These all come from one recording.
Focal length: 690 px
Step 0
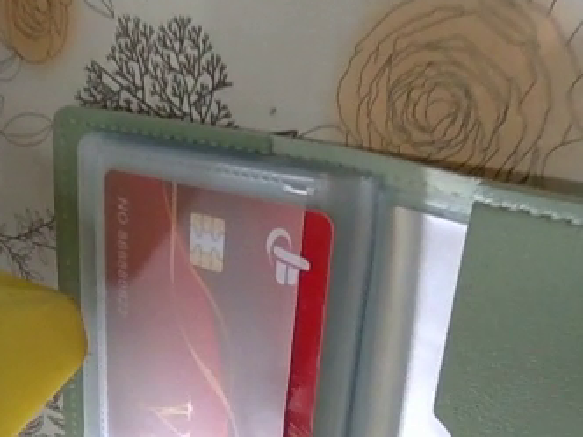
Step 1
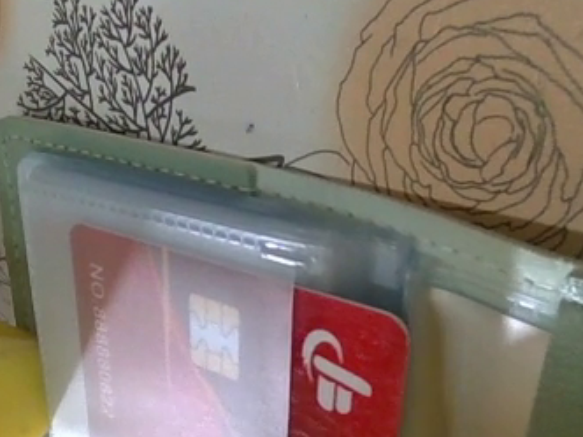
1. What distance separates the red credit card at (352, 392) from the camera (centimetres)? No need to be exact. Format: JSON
{"value_cm": 8}
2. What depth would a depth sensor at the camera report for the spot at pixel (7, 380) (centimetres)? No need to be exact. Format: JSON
{"value_cm": 12}
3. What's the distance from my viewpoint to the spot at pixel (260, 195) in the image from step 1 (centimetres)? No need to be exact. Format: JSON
{"value_cm": 9}
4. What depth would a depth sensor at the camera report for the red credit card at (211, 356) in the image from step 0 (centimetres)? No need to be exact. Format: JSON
{"value_cm": 14}
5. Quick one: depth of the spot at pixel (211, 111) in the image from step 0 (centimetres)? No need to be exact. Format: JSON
{"value_cm": 15}
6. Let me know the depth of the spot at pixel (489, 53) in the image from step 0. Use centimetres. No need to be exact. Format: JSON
{"value_cm": 12}
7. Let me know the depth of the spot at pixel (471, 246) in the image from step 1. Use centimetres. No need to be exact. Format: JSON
{"value_cm": 7}
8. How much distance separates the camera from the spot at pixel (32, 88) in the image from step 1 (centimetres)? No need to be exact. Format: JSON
{"value_cm": 12}
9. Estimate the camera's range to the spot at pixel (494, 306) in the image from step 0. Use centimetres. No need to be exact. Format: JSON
{"value_cm": 12}
